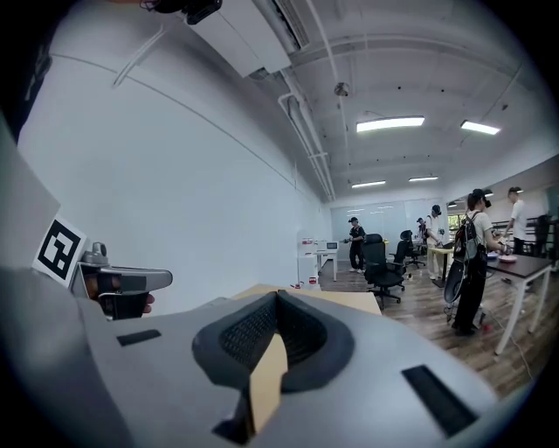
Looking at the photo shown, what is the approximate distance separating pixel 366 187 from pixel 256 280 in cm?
501.1

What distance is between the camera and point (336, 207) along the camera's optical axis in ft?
15.752

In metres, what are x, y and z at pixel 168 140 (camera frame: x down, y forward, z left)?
(-0.500, 0.554, 0.658)

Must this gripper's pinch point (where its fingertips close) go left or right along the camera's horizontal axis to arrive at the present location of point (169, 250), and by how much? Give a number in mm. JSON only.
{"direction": "left", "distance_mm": 580}

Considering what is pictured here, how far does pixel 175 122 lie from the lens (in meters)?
0.576

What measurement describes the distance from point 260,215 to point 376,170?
468.4 cm

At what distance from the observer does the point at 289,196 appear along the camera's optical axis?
212.6 cm

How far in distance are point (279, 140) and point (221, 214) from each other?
178.3 centimetres

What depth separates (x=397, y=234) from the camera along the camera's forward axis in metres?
3.663

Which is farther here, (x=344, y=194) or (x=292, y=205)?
(x=344, y=194)

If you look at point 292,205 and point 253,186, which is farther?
point 292,205

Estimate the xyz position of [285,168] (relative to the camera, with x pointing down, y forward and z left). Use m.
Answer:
(-0.941, 2.073, -0.084)

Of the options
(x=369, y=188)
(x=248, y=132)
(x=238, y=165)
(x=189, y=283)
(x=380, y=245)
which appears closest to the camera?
(x=189, y=283)

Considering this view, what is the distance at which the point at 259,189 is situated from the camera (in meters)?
1.383

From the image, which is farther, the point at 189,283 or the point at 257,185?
the point at 257,185

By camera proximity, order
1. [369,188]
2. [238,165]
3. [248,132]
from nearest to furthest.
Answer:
[238,165] < [248,132] < [369,188]

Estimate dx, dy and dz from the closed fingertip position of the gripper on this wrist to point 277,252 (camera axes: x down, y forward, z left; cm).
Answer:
(28.1, 150.0, 2.7)

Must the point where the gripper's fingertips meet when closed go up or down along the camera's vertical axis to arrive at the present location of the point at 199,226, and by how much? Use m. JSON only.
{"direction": "up", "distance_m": 0.048}

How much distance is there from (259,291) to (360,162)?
4932mm

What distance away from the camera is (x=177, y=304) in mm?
553

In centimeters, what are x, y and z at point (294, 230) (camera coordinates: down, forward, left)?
(8.6, 218.7, -24.6)

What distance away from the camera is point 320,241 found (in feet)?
10.574

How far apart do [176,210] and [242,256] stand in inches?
24.45

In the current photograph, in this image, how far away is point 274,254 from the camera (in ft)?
5.062

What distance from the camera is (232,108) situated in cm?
103.2

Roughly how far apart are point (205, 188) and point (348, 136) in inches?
137.51

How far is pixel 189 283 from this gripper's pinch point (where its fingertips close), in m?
0.802
